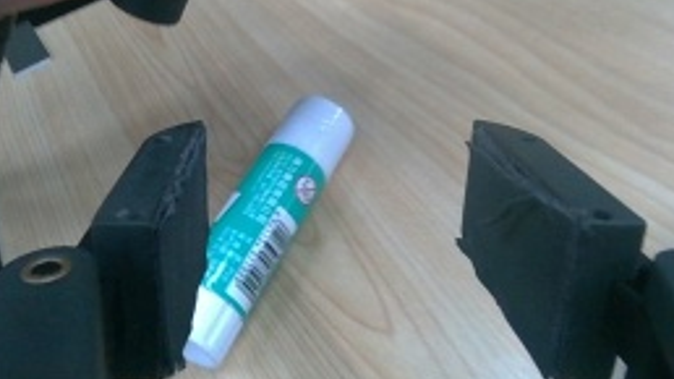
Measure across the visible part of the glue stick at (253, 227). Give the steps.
Real span ≈ 2.3 cm
Opposite edges: (222, 209), (285, 246)
Span in the image = √((285 − 222)² + (246 − 209)²) = 73 px
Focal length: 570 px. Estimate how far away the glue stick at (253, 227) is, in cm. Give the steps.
Depth = focal length × real span ÷ span in the image = 570 × 2.3 ÷ 73 = 18.0 cm
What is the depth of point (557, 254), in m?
0.073
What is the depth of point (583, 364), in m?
0.074
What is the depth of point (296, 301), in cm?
17.8
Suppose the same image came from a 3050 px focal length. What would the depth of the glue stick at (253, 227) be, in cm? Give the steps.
Depth = focal length × real span ÷ span in the image = 3050 × 2.3 ÷ 73 = 96.1 cm
